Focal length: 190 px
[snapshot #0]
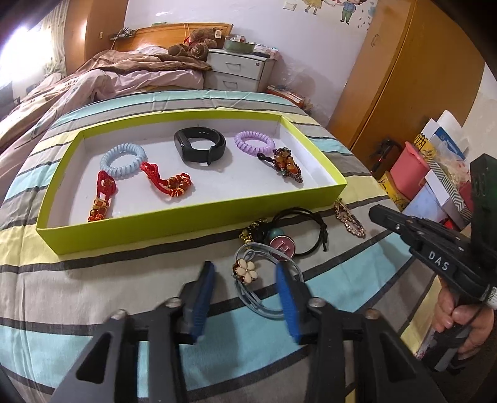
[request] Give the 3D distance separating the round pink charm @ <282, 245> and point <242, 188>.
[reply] 70 millimetres
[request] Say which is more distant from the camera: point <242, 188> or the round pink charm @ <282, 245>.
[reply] point <242, 188>
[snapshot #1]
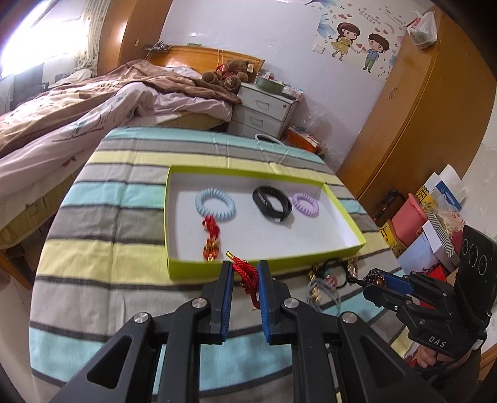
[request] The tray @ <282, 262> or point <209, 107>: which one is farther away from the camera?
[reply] point <209, 107>
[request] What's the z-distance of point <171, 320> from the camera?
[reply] 73 millimetres
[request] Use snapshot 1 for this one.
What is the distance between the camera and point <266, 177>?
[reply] 306 millimetres
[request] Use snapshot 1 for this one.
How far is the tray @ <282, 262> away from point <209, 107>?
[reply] 1082 millimetres
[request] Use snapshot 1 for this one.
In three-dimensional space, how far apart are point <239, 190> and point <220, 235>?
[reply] 98 millimetres
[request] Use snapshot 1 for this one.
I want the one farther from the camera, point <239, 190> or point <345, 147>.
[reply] point <345, 147>
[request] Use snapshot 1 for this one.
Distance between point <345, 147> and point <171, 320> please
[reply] 1886 millimetres
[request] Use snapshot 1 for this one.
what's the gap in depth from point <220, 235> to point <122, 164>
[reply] 35 millimetres
